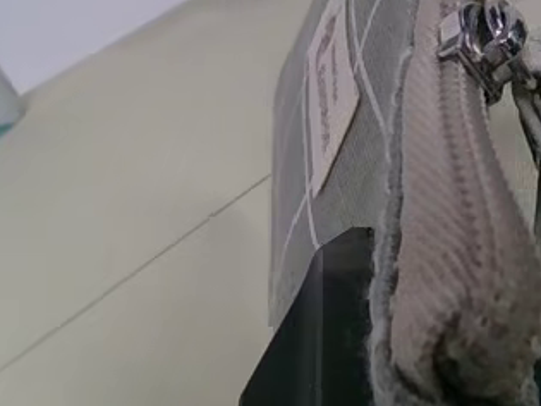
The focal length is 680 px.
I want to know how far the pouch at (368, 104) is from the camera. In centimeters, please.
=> 12.4 centimeters.
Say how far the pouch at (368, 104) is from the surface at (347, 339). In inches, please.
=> Close to 2.5 inches.
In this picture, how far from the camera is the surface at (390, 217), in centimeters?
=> Close to 6.8 centimeters.
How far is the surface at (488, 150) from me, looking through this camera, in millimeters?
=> 65 millimeters, roughly.
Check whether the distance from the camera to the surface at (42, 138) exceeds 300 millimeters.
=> Yes.
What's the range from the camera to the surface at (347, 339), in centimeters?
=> I'd say 6.9 centimeters.
